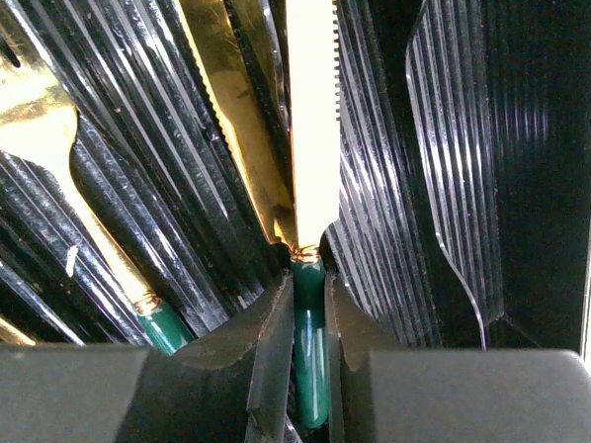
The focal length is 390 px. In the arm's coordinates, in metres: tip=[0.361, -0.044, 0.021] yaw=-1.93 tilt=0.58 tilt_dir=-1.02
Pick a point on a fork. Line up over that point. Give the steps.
Fork: pixel (38, 114)
Where the gripper would land: (309, 280)
Error right in the image ≈ -0.073 m
Error up in the image ≈ 0.066 m
Image right, in the arm's axes = (cos(yaw), sin(yaw)) = (cos(-1.93), sin(-1.93)) = (-0.352, -0.936)
Image up, in the arm's axes = (-sin(yaw), cos(yaw)) = (0.936, -0.352)
Move = error right × image right + error up × image up = -0.073 × (-0.352, -0.936) + 0.066 × (0.936, -0.352) = (0.087, 0.045) m
New position = tip + move = (0.361, -0.044) + (0.087, 0.045) = (0.448, 0.001) m
Distance to move = √(0.087² + 0.045²) = 0.098 m
Already lined up (within 0.02 m)? 0.098 ≥ 0.02, so no
